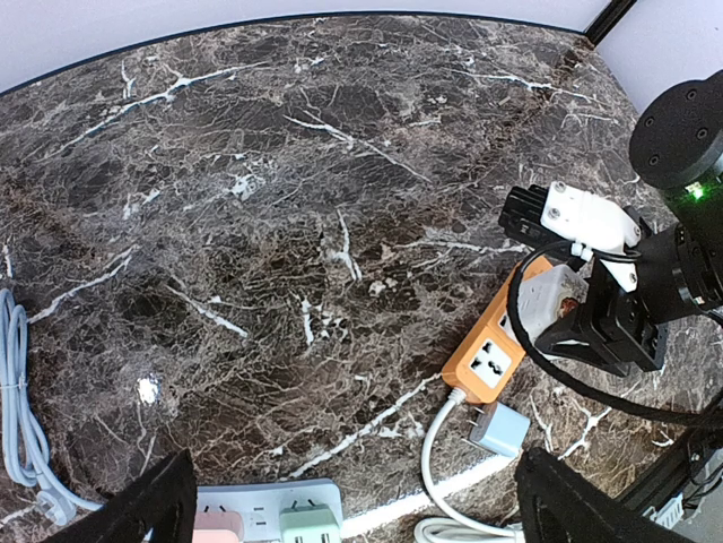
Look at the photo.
From fingertips to the plug near (305, 525), what's the distance? Tell me briefly. The plug near (305, 525) lies roughly 7.0 inches from the fingertips.
